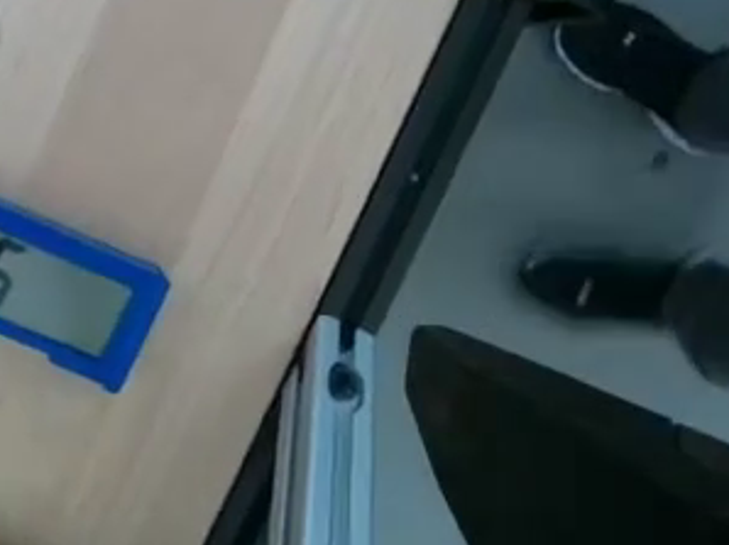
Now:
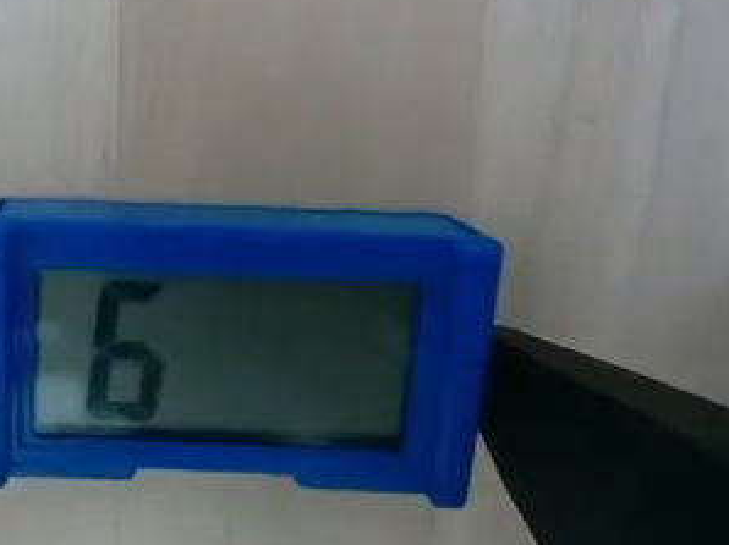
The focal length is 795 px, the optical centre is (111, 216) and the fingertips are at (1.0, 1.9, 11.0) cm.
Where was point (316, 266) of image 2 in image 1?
[94, 265]
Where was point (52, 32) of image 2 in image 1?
[20, 117]
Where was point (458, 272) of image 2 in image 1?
[151, 288]
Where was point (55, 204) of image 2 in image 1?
out of view
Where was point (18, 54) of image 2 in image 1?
[0, 120]
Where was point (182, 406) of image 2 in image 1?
[12, 307]
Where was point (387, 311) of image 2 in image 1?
[116, 297]
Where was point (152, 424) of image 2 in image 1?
out of view
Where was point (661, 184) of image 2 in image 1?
[256, 291]
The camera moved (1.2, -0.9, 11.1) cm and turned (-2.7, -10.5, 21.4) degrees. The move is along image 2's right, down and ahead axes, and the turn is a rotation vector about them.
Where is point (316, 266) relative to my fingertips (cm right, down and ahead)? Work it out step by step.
Match in image 1: (94, 265)
Lens distortion: small
Without the rotation = (94, 265) rotated by (2.7, 10.5, -21.4) degrees = (250, 204)
Disparity in x = 250 - 316 = -66 px
Pixels from centre = 250 - 111 = 139 px
Depth = (focal length · move right - pixels from centre · move ahead) / disparity = (795 · 1.2 - 139 · 11.1) / (-66) = (954 - 1542.9) / (-66) = -588.9 / (-66) = 8.9 cm
Right of the camera = (x - centre x) · depth / focal length = (316 - 111) · 8.9 / 795 = 2.3 cm
Down from the camera = (y - centre y) · depth / focal length = (266 - 216) · 8.9 / 795 = 0.6 cm
Offset = (right, down, depth) - fingertips = (2.3, 0.6, 8.9) - (1.0, 1.9, 11.0) = (1.3, -1.3, -2.1) cm
Between the fingers? no
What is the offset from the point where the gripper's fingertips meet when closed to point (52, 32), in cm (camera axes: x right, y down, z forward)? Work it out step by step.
Match in image 1: (20, 117)
Lens distortion: small
Without the rotation = (20, 117) rotated by (2.7, 10.5, -21.4) degrees = (126, 94)
Disparity in x = 126 - 52 = 74 px
Pixels from centre = 126 - 111 = 15 px
Depth = (focal length · move right - pixels from centre · move ahead) / disparity = (795 · 1.2 - 15 · 11.1) / 74 = (954 - 166.5) / 74 = 787.5 / 74 = 10.6 cm
Right of the camera = (x - centre x) · depth / focal length = (52 - 111) · 10.6 / 795 = -0.8 cm
Down from the camera = (y - centre y) · depth / focal length = (32 - 216) · 10.6 / 795 = -2.5 cm
Offset = (right, down, depth) - fingertips = (-0.8, -2.5, 10.6) - (1.0, 1.9, 11.0) = (-1.8, -4.4, -0.4) cm
Between the fingers? no
